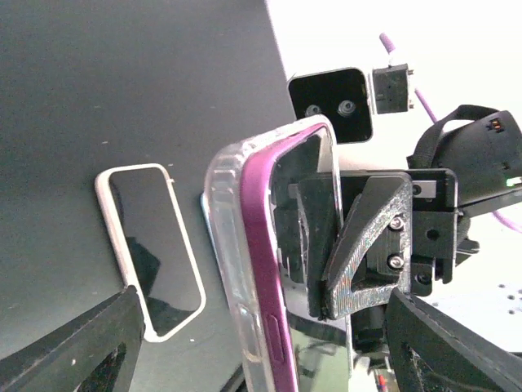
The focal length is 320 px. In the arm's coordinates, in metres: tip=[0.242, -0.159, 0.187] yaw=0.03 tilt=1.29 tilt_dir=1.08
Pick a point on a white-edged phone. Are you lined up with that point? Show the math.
White-edged phone: at (151, 246)
Going straight down, the gripper lands: left of the image
Gap right in the image ≈ 0.091 m
Gap up in the image ≈ 0.087 m
Image right, in the arm's axes = (cos(yaw), sin(yaw)) = (cos(0.03), sin(0.03)) = (1.000, 0.030)
Image up, in the arm's axes = (-sin(yaw), cos(yaw)) = (-0.030, 1.000)
Move = gap right * image right + gap up * image up = 0.091 * (1.000, 0.030) + 0.087 * (-0.030, 1.000) = (0.088, 0.090) m
Target = tip + move = (0.242, -0.159) + (0.088, 0.090) = (0.330, -0.069) m
Distance to move = sqrt(0.088^2 + 0.090^2) = 0.126 m
Lined up (within 0.02 m)? 0.126 >= 0.02, so no
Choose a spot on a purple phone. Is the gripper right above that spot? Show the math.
Purple phone: at (263, 237)
Going straight down, the gripper lands: left of the image
Gap right in the image ≈ -0.028 m (as if seen from straight overhead; perspective puts the point's pixel right of the landing spot)
Gap up in the image ≈ 0.009 m
Image right, in the arm's axes = (cos(yaw), sin(yaw)) = (cos(0.03), sin(0.03)) = (1.000, 0.030)
Image up, in the arm's axes = (-sin(yaw), cos(yaw)) = (-0.030, 1.000)
Move = gap right * image right + gap up * image up = -0.028 * (1.000, 0.030) + 0.009 * (-0.030, 1.000) = (-0.028, 0.008) m
Target = tip + move = (0.242, -0.159) + (-0.028, 0.008) = (0.214, -0.151) m
Distance to move = sqrt((-0.028)^2 + 0.008^2) = 0.029 m
Lined up (within 0.02 m)? 0.029 >= 0.02, so no
